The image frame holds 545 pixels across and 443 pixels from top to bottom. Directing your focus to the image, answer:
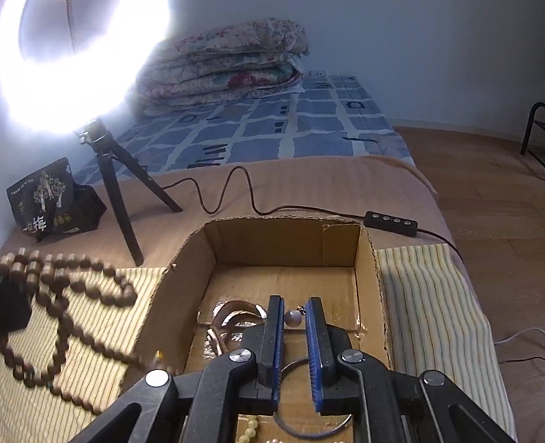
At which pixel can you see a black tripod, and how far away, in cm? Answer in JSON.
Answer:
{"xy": [117, 192], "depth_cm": 31.6}

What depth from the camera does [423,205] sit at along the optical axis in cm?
35.3

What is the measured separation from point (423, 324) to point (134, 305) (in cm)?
31.0

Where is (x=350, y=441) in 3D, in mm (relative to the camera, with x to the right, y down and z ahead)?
(54, 159, 140)

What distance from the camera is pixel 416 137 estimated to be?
129.7 centimetres

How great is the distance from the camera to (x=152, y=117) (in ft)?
3.406

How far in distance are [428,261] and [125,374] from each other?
0.312m

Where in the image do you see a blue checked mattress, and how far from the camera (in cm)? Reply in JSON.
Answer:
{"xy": [288, 126], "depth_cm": 67.8}

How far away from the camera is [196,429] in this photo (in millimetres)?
47

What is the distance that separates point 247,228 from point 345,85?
1.064 meters

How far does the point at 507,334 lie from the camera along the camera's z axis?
42.4 centimetres

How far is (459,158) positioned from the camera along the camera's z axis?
108.7cm

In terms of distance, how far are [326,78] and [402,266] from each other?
1242 millimetres

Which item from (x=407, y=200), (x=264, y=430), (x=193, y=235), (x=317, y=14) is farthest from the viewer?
(x=317, y=14)

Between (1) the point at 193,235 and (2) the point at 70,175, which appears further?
(2) the point at 70,175

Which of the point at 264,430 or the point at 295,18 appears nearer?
the point at 264,430

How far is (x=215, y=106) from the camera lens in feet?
3.153

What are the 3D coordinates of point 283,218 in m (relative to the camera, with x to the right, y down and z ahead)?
(0.010, -0.003, 0.255)

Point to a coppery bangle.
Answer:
[235,310]

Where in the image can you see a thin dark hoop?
[314,432]

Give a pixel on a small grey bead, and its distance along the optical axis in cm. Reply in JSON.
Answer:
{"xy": [293, 317], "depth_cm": 12.4}

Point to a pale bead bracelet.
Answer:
(246, 439)

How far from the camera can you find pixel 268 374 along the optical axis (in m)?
0.070
